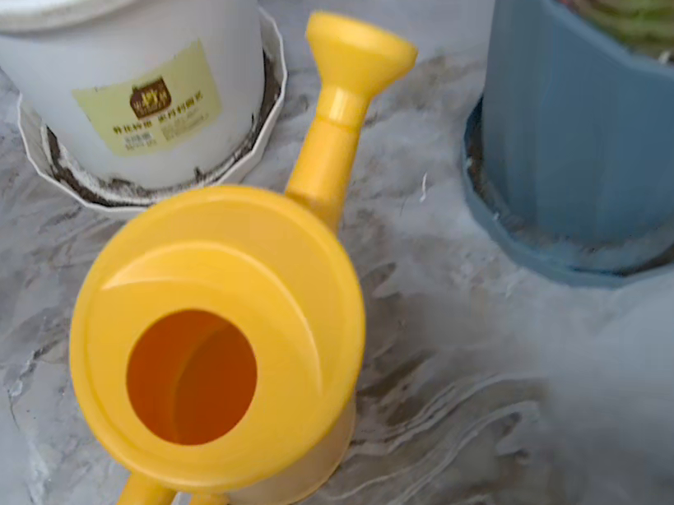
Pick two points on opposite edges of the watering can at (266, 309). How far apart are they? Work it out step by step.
Actual size ≈ 9.2 cm
Edge pixels: (86, 279), (366, 327)
Size in pixels = √((366 − 86)² + (327 − 279)²) = 284 px
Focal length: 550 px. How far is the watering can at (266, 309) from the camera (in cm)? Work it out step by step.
Depth = focal length × actual size ÷ size in pixels = 550 × 9.2 ÷ 284 = 17.8 cm
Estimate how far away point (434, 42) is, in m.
0.338
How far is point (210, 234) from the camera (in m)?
0.178
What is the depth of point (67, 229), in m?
0.333
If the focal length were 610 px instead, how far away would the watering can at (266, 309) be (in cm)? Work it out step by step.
Depth = focal length × actual size ÷ size in pixels = 610 × 9.2 ÷ 284 = 19.8 cm
